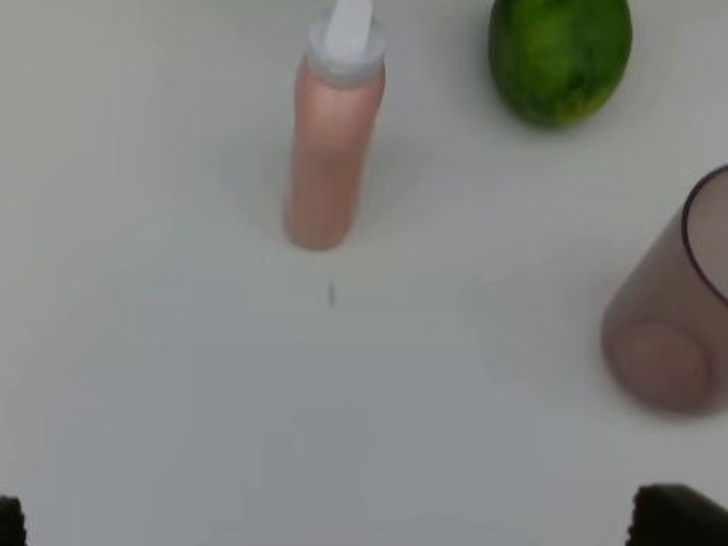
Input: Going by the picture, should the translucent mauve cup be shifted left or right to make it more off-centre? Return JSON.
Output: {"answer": "right"}
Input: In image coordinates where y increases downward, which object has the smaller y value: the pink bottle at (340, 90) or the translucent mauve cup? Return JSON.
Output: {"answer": "the pink bottle"}
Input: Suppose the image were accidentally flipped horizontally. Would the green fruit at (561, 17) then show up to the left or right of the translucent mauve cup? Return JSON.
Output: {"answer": "right"}
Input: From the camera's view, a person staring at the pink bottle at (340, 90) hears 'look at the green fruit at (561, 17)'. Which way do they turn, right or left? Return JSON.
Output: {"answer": "right"}
